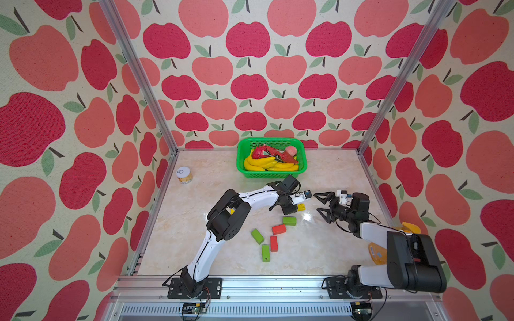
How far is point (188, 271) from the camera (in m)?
0.653
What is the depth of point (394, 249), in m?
0.465
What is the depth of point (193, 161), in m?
1.176
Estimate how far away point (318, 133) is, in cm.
118.9
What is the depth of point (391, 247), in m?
0.478
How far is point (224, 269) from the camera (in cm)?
81.3
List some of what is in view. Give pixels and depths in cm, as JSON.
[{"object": "green block", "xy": [265, 253], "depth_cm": 82.5}, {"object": "green block", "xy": [256, 234], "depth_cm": 87.8}, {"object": "yellow banana bunch", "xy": [271, 164], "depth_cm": 104.7}, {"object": "red block", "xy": [273, 239], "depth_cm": 86.3}, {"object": "red snack packet", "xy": [260, 151], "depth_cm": 110.6}, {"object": "green plastic basket", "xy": [244, 145], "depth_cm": 115.3}]
